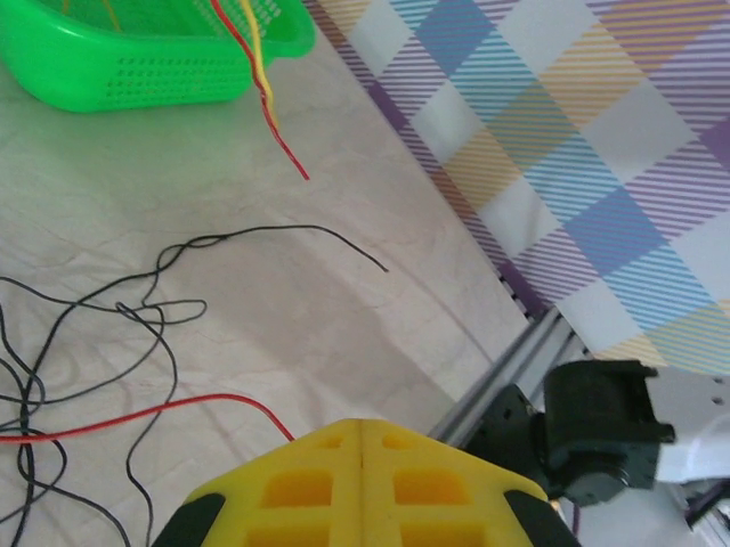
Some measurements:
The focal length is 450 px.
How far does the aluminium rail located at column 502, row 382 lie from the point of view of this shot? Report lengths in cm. roughly 47.6 centimeters
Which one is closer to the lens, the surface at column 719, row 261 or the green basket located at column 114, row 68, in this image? the green basket located at column 114, row 68
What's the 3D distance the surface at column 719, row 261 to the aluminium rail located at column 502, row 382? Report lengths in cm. roughly 30.0 centimeters
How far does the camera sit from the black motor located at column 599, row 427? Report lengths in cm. roughly 28.7 centimeters
